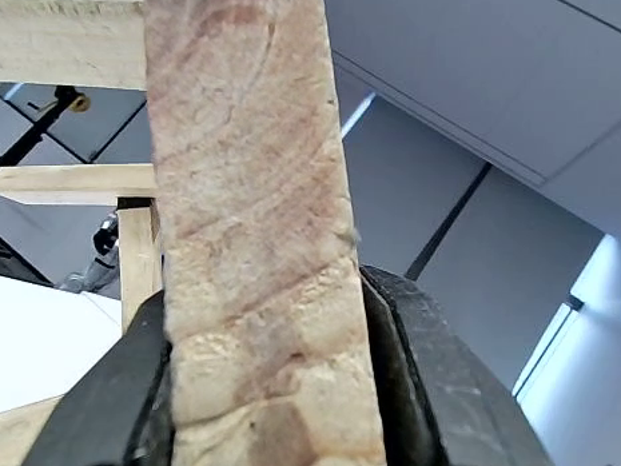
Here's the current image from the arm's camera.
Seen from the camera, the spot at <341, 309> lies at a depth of 6 cm.
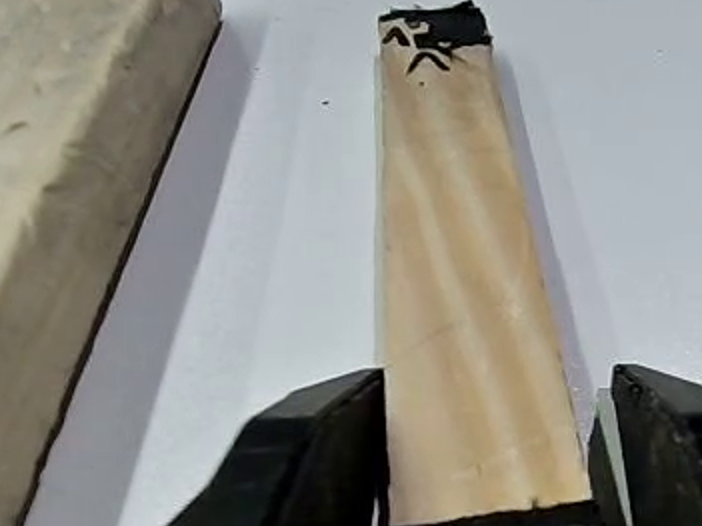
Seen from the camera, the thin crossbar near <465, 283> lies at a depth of 11 cm.
